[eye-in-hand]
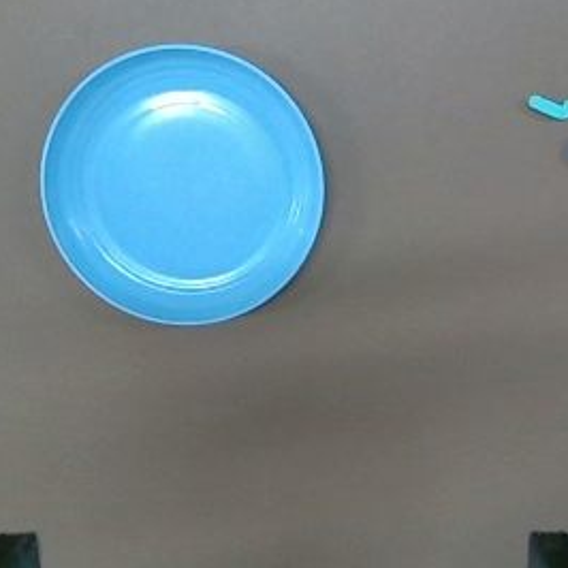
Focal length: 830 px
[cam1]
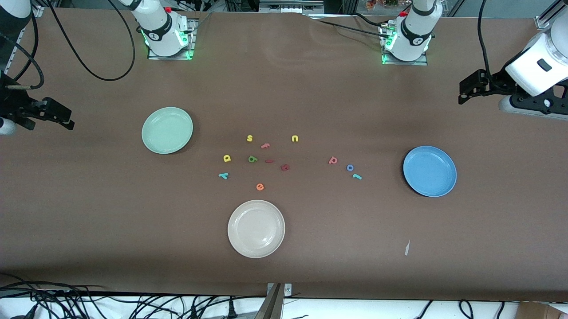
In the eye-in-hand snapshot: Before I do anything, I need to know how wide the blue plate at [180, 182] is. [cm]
20.0 cm.
